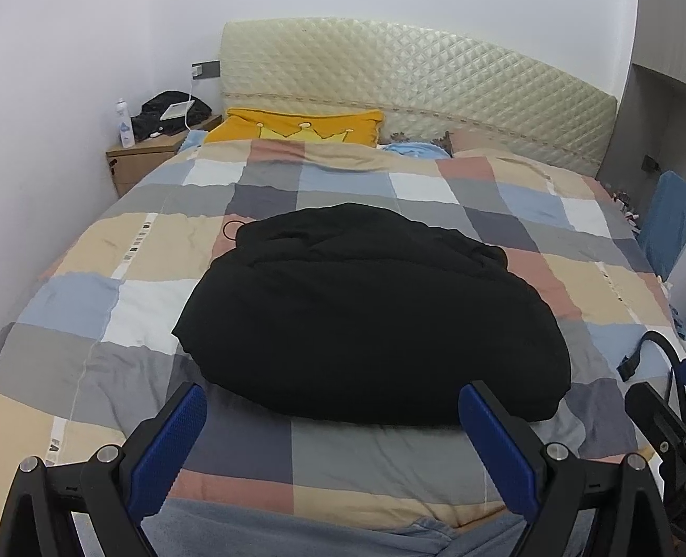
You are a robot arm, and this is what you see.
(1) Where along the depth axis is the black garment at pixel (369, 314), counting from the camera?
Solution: About 0.338 m
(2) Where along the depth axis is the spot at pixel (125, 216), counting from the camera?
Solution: About 0.710 m
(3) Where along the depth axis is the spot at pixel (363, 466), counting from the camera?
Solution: About 0.345 m
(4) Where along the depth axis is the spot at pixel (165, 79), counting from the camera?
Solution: About 1.237 m
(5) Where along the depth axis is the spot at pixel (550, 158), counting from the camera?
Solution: About 1.133 m
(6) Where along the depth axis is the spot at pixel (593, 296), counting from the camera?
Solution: About 0.630 m
